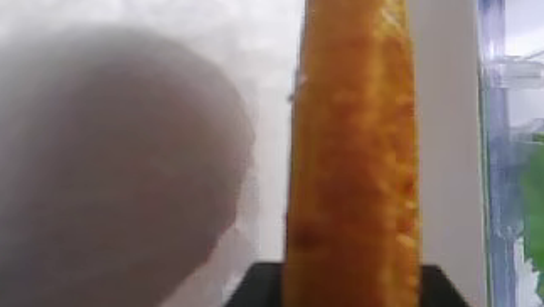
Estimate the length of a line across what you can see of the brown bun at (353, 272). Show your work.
Physical size ≈ 1.6 cm
Edges: (283, 272), (418, 272)
Size in pixels = 418 - 283 = 135 px
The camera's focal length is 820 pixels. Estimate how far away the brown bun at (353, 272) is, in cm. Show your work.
Depth = focal length * physical size / size in pixels = 820 * 1.6 / 135 = 9.7 cm
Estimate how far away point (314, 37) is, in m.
0.115
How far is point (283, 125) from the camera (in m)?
0.207
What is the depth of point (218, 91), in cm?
18.8
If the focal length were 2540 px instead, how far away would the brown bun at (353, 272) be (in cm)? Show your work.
Depth = focal length * physical size / size in pixels = 2540 * 1.6 / 135 = 30.1 cm
